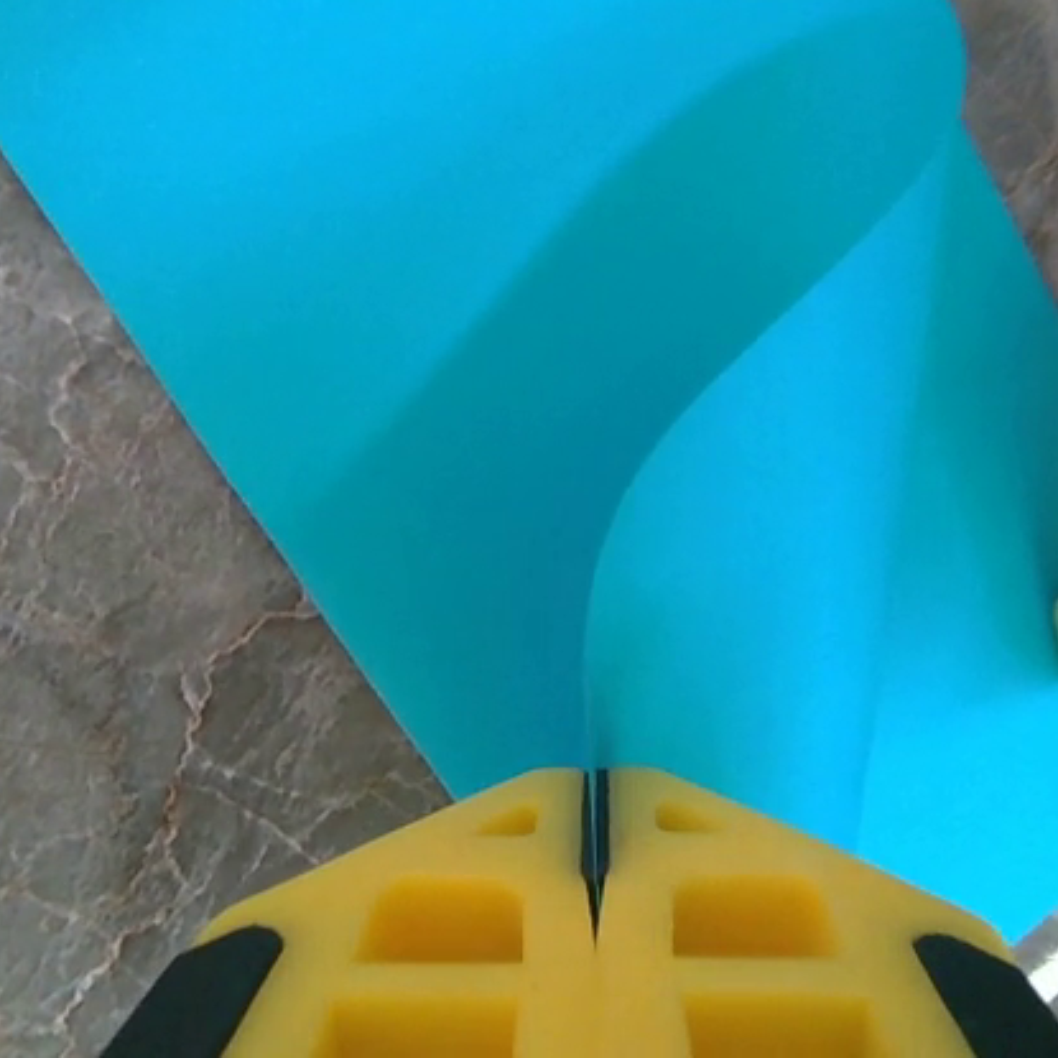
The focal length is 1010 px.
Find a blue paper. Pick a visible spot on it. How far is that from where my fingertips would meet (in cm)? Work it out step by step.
Where the fingertips would meet: at (594, 819), depth ≈ 9.4 cm
Blue paper: at (523, 189), depth ≈ 11.0 cm
Forward = object depth - fingertip depth = 11.0 - 9.4 = 1.6 cm
Right of the fingertips ≈ -0.8 cm
Down from the fingertips ≈ -6.3 cm
Straight-line distance = √(forward² + right² + down²) = √(1.6² + (-0.8)² + (-6.3)²) = 6.5 cm
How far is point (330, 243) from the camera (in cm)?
10.5
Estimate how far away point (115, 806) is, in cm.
10.5
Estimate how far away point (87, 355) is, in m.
0.102
